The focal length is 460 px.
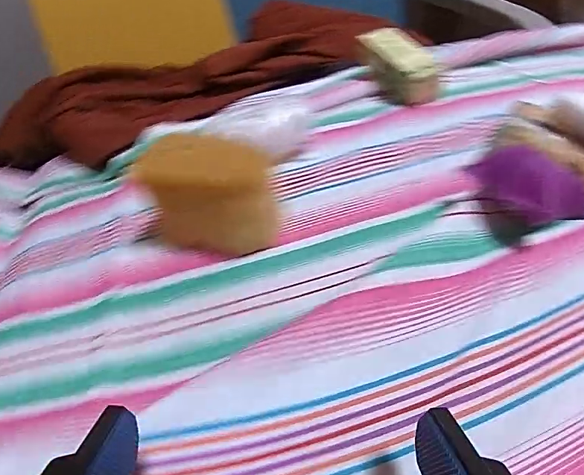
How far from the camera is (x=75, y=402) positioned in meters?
0.173

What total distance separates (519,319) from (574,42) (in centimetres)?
39.3

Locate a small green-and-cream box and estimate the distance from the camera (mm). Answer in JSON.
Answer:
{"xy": [401, 64], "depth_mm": 319}

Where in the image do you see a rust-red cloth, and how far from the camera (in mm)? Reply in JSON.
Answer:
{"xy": [144, 95], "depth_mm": 381}

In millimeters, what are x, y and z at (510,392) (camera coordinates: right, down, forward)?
(79, 53, 143)

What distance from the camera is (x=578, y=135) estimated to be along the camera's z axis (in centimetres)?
22.7

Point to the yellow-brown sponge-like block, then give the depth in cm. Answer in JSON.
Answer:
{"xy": [211, 199], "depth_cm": 21.8}

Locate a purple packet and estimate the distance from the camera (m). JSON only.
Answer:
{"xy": [532, 187], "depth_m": 0.195}

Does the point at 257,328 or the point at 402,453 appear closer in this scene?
the point at 402,453

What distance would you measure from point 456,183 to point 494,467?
0.638 feet

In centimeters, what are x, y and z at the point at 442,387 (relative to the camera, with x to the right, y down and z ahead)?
(5.4, 5.2, 15.1)

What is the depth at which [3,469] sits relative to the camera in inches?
5.81

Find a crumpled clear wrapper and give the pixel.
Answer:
(270, 124)

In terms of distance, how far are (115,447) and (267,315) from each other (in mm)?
108

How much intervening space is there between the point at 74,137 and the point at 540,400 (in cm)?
36.7

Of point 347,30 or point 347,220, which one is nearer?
point 347,220

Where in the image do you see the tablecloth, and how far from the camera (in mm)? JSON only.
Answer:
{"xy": [352, 332], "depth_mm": 176}

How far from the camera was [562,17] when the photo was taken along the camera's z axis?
77.6 cm

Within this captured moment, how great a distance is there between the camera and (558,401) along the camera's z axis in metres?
0.135

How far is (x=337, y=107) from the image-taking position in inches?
13.70

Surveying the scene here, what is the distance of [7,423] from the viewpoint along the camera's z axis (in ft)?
0.549

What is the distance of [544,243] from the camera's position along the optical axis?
7.81 inches

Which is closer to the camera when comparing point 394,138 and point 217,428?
point 217,428
